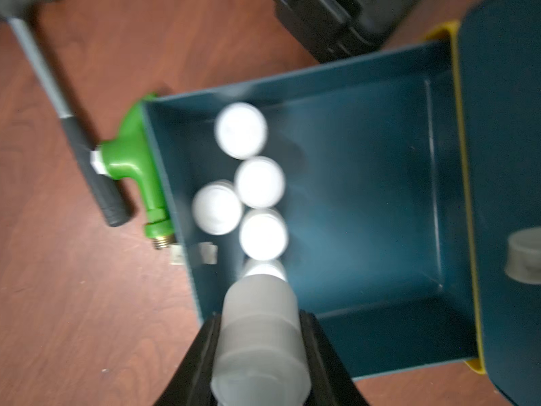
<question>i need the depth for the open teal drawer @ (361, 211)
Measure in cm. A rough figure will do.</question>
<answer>about 20 cm</answer>
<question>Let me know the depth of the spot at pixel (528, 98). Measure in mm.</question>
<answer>about 94 mm</answer>
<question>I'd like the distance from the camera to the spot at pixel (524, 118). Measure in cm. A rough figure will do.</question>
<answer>about 10 cm</answer>
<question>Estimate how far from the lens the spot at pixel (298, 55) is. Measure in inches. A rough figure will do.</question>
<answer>about 7 in</answer>
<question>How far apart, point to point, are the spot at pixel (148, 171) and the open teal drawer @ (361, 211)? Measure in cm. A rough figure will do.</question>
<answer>about 17 cm</answer>
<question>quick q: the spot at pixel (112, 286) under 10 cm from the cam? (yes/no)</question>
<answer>no</answer>
